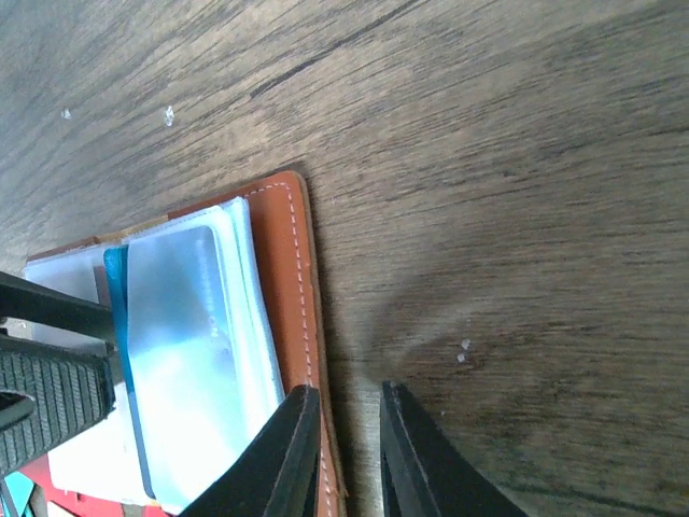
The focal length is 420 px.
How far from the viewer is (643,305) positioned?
71 millimetres

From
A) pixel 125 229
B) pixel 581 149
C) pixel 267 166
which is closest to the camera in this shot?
pixel 581 149

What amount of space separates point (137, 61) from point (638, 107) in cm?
15.3

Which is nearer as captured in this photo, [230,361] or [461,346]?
[461,346]

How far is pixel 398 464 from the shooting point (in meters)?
0.07

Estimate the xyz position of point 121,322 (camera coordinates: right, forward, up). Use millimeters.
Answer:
(-74, 139, -21)

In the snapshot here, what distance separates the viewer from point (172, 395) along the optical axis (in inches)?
5.02

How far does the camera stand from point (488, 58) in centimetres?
8.2

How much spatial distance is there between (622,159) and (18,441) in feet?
0.45

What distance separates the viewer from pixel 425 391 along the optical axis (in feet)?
0.31

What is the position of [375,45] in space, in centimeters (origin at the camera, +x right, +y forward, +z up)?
(0.8, 9.6, 4.9)

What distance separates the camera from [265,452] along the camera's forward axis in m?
0.06

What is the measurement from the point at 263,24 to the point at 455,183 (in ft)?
0.23

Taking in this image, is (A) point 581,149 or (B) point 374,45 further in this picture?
(B) point 374,45

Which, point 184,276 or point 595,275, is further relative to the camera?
point 184,276

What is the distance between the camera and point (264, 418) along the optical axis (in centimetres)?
10.9

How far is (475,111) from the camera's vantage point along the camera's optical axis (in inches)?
3.32

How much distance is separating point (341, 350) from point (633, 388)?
0.06 m

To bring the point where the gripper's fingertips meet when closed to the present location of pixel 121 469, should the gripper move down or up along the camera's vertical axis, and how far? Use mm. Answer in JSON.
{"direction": "down", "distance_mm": 47}

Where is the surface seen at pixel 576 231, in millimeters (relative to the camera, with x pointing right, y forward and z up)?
(43, 76, 5)

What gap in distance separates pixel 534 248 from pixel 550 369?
2.4cm

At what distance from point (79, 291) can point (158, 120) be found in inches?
3.00

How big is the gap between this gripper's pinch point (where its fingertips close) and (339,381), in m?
0.01

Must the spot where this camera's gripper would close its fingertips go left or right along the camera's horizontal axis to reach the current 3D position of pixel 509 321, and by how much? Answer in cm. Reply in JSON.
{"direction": "right", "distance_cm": 3.2}

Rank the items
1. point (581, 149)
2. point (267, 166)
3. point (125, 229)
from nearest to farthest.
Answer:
point (581, 149) < point (267, 166) < point (125, 229)

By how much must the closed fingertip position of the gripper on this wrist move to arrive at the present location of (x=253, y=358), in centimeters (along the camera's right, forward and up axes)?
(-2.5, 1.4, 0.8)

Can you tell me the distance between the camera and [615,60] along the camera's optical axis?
0.07 metres
